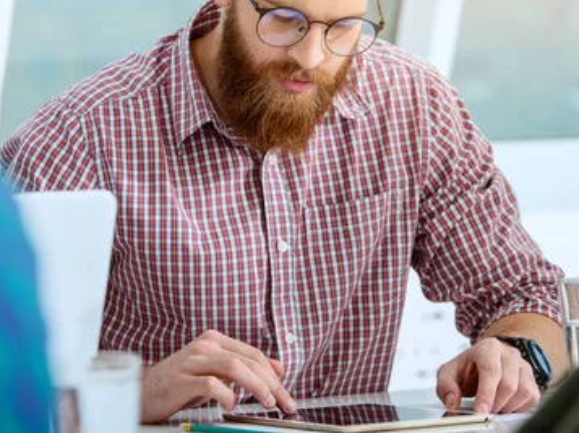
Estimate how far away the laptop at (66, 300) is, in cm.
209.5
